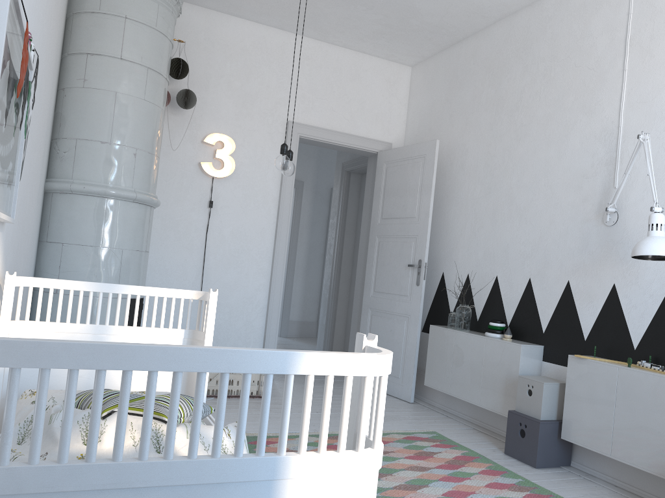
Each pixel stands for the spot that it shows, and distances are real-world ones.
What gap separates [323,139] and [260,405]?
232 centimetres

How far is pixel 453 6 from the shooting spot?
4.11 meters

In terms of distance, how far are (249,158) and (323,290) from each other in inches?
91.5

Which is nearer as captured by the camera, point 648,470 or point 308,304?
point 648,470

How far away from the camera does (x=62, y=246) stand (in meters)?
3.60

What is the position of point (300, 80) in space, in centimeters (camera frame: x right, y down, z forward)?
(-27, -148, 490)

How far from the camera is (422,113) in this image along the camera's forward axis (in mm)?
5100

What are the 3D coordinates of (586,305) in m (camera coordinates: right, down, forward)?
(1.44, 0.30, 3.27)

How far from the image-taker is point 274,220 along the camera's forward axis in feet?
15.8

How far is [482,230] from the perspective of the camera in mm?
4173

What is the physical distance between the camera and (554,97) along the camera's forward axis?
12.1 ft

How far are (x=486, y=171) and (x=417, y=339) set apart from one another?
4.50 ft

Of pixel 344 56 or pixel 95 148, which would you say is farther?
pixel 344 56

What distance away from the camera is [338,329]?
6.25m

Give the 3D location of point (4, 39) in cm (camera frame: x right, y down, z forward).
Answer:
(-66, -43, 115)

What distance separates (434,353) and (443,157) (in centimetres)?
161

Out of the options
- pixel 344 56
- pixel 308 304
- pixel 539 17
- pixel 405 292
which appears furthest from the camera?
pixel 308 304

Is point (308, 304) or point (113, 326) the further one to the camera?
point (308, 304)

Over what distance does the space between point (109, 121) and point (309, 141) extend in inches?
71.2

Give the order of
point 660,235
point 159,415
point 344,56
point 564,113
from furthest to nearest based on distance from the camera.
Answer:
point 344,56 > point 564,113 > point 660,235 > point 159,415

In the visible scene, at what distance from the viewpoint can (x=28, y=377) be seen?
1900 mm

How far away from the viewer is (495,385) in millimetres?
3619

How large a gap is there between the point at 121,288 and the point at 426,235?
2.89 metres
